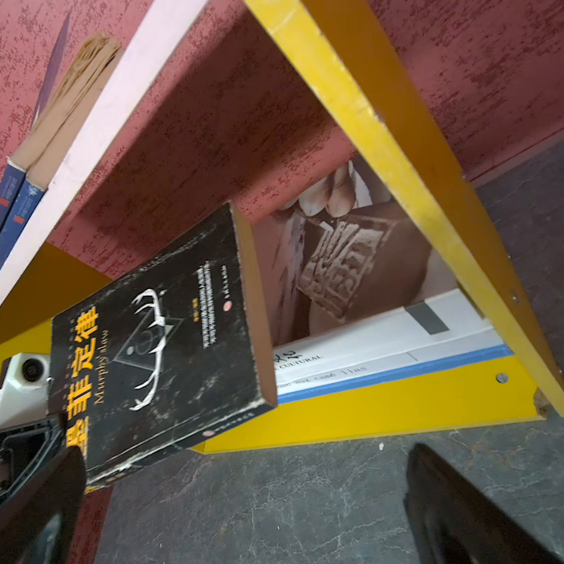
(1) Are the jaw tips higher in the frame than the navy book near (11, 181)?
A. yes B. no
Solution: B
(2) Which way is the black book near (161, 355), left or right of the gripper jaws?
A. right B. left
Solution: B
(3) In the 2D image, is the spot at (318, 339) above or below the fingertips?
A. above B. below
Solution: A
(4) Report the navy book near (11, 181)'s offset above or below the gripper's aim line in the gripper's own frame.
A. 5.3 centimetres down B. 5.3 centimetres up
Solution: B
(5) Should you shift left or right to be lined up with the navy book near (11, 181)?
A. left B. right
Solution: A
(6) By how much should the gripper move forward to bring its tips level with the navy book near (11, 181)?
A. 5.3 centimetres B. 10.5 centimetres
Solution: B
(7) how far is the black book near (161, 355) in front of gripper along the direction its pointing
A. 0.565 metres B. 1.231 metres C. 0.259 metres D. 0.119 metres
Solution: D
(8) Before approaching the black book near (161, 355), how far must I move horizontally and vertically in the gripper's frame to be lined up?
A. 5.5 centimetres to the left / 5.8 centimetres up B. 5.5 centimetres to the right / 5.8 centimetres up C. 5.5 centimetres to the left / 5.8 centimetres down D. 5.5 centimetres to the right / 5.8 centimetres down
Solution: C
